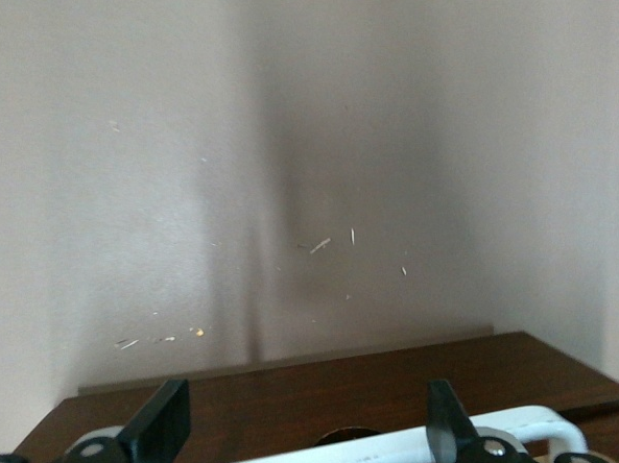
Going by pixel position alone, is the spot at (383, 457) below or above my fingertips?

Below

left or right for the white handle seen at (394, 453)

Right

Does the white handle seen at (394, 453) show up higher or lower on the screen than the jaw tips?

Lower

